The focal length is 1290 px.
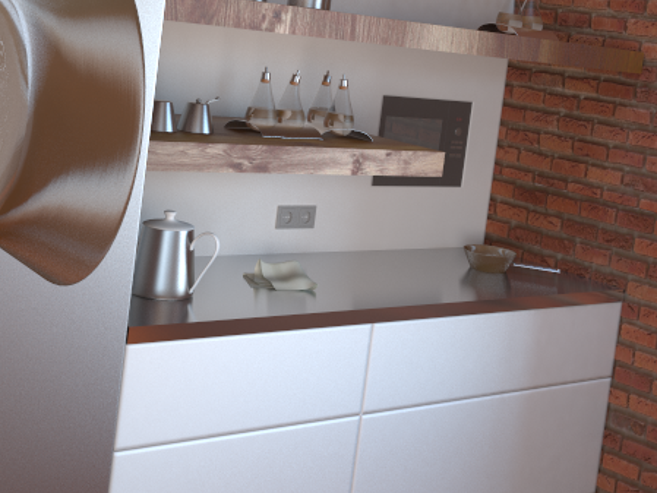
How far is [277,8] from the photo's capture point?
3434mm

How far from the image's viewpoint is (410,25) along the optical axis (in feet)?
12.3

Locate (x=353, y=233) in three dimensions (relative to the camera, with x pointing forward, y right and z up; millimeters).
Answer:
(4655, 91, 50)

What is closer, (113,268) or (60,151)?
(60,151)

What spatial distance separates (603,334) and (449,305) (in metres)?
0.80

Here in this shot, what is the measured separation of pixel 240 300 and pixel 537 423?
1256 millimetres

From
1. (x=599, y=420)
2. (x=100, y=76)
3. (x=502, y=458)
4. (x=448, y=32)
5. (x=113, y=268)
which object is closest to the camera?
(x=100, y=76)

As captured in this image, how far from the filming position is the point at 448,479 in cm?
418

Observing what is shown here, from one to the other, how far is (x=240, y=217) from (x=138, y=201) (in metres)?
1.11

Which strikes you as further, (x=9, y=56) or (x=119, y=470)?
(x=119, y=470)

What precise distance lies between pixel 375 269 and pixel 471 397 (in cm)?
55

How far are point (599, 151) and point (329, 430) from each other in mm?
1536

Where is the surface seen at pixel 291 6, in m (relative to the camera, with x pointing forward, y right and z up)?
(3.46, -0.10, 0.65)

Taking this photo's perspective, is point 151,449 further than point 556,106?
No

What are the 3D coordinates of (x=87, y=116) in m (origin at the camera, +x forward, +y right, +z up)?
(0.89, -0.16, 0.09)

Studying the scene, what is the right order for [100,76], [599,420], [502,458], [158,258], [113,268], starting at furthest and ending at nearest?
1. [599,420]
2. [502,458]
3. [158,258]
4. [113,268]
5. [100,76]

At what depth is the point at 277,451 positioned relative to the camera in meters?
3.70

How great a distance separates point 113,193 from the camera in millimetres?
905

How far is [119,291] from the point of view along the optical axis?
10.7 feet

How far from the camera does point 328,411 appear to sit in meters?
3.79

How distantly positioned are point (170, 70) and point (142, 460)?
1250mm

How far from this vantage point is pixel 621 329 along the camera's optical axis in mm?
4583

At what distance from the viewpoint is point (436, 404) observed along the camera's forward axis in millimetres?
4066
